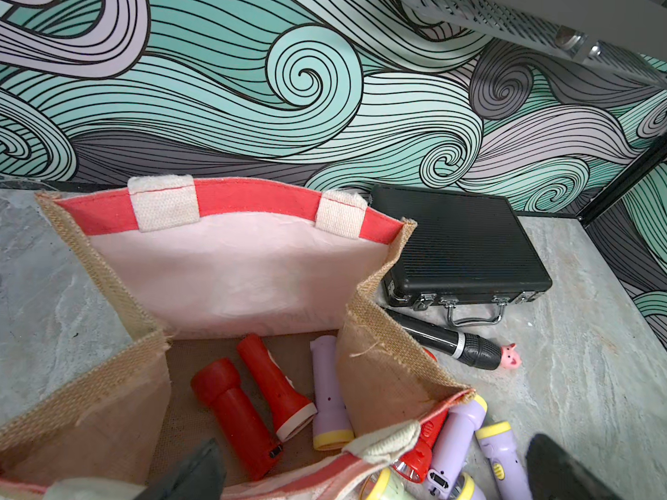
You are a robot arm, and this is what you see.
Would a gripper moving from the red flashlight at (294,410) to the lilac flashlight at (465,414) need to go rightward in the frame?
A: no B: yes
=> B
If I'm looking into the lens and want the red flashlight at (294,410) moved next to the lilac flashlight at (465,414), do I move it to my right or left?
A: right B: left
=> B
